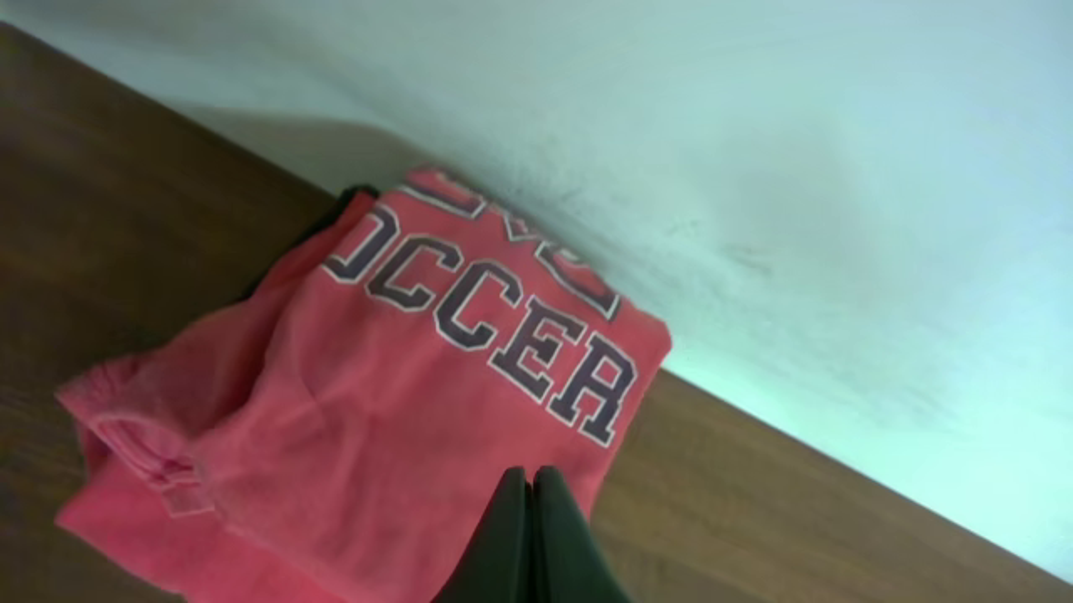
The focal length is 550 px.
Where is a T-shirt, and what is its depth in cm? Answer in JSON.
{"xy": [386, 436], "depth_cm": 24.5}
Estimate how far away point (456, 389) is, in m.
0.258
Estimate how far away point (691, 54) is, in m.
0.247
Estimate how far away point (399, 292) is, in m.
0.262
